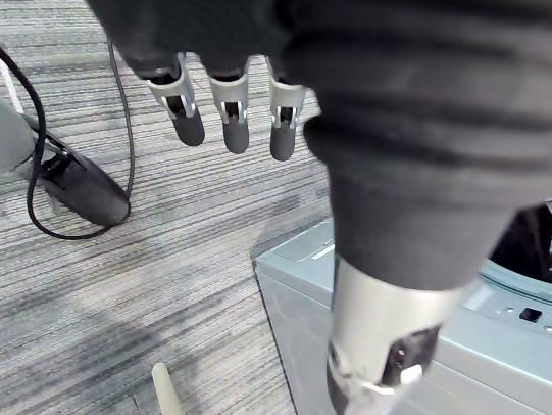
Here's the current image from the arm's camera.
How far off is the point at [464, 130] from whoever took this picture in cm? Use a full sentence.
Relative to the camera, the point at [464, 130] sits at a depth of 4.0 cm.

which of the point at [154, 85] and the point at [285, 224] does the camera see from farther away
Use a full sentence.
Of the point at [154, 85] and the point at [285, 224], the one sitting further away is the point at [285, 224].

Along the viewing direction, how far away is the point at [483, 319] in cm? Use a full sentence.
Seen from the camera, the point at [483, 319] lies at a depth of 27.7 cm.

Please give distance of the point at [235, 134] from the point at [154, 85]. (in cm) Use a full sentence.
The point at [235, 134] and the point at [154, 85] sit about 5.2 cm from each other.

